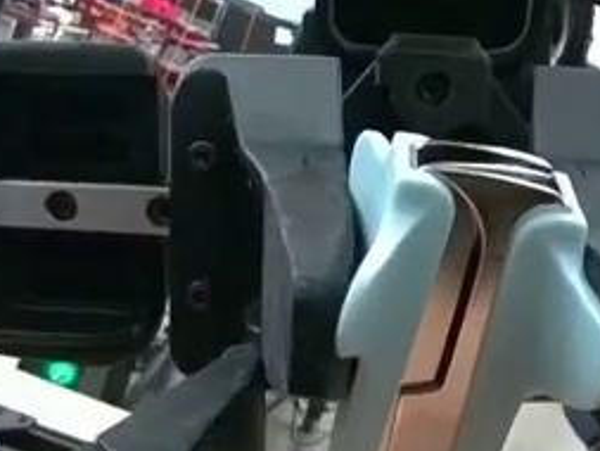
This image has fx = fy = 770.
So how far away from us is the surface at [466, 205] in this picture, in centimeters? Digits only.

8.4

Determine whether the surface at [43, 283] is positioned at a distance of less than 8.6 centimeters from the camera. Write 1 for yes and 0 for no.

0

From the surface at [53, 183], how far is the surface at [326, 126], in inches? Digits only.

2.3

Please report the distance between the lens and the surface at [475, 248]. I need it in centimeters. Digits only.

8.5

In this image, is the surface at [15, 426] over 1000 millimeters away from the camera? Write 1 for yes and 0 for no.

0

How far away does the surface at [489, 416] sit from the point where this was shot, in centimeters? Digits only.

9.0

